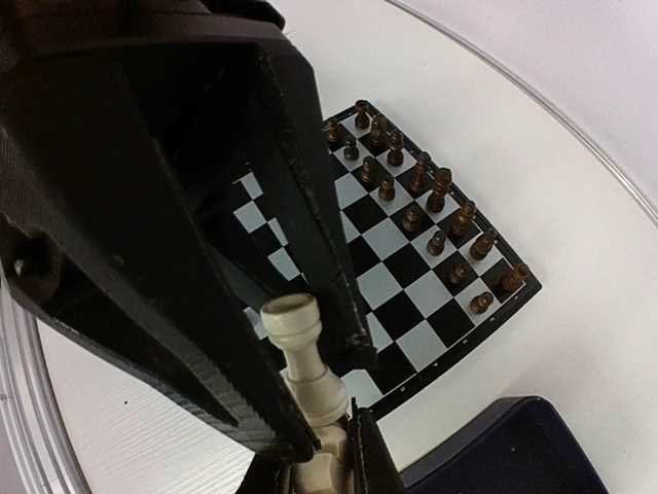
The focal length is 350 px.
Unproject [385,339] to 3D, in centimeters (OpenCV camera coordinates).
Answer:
(5.2, 7.5, 28.0)

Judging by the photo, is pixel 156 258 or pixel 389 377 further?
pixel 389 377

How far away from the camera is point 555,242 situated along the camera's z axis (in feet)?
1.014

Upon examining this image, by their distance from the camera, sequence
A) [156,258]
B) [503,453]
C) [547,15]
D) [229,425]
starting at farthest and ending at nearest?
[547,15] > [503,453] > [229,425] > [156,258]

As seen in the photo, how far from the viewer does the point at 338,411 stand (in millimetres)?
80

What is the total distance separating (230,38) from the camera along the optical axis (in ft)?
0.204

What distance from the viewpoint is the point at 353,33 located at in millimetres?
478

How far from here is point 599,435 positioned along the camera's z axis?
226 mm

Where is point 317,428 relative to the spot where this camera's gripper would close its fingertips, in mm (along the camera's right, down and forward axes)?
(0, -8, -15)

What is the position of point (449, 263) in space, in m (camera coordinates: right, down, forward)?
(0.113, 0.015, 0.299)

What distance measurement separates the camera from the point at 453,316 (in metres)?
0.280

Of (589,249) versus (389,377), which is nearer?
(389,377)

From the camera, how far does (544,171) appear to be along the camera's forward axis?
1.129 ft

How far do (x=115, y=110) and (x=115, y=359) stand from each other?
0.165 feet

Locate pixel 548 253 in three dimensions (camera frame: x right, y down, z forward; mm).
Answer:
(228, 6, 306)

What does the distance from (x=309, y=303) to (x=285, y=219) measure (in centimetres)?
2.0

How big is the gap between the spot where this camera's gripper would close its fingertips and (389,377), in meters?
0.190

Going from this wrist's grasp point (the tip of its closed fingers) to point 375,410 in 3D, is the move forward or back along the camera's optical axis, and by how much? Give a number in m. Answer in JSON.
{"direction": "forward", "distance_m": 0.164}

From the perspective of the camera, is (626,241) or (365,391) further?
(626,241)

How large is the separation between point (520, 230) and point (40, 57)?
0.374 meters

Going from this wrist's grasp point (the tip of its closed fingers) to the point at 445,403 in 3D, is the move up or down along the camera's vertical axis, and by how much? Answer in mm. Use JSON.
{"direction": "down", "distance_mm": 79}

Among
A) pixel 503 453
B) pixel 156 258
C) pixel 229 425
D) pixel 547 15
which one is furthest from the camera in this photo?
pixel 547 15

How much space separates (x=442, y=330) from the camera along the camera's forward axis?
27.7 cm

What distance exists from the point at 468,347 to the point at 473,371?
0.025 metres

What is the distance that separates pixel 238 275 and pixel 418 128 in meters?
0.349

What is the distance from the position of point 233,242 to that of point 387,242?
22.7 centimetres

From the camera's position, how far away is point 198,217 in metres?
0.102
